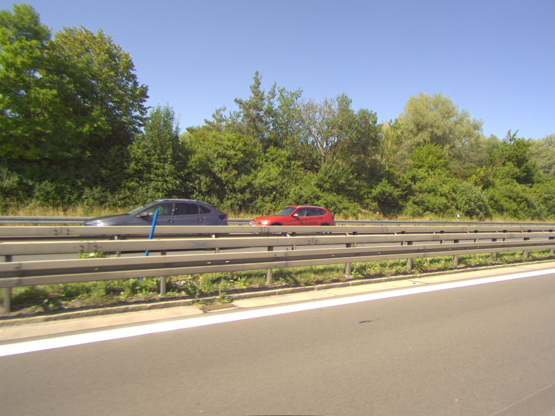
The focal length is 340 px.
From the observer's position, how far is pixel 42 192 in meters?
19.9

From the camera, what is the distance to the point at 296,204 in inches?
1112

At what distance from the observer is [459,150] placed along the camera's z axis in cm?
4761

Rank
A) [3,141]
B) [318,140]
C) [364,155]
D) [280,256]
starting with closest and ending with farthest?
[280,256]
[3,141]
[318,140]
[364,155]

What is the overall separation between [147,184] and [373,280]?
1940 centimetres

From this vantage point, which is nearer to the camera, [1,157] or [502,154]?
[1,157]

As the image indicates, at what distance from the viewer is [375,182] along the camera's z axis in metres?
34.4

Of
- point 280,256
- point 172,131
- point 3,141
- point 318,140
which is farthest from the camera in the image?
point 318,140

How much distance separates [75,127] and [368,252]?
19.8m

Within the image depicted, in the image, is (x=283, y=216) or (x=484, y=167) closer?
(x=283, y=216)

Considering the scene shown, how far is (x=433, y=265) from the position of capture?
8.98 metres

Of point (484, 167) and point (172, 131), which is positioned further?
point (484, 167)

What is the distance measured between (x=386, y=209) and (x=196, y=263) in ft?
105

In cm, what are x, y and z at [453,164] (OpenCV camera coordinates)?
(2431, -582, 4651)

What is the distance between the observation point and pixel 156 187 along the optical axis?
76.7ft

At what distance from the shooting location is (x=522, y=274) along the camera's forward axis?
8413 mm

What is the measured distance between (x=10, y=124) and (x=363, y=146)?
27.1m

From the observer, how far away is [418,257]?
9.01 metres

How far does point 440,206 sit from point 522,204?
19.6 m

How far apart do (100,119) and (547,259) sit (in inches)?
947

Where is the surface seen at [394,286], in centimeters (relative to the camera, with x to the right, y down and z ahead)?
(233, 151, 671)

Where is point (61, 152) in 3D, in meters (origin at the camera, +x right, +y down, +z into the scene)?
(-13.09, -3.25, 21.07)

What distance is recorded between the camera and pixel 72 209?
20.1 m
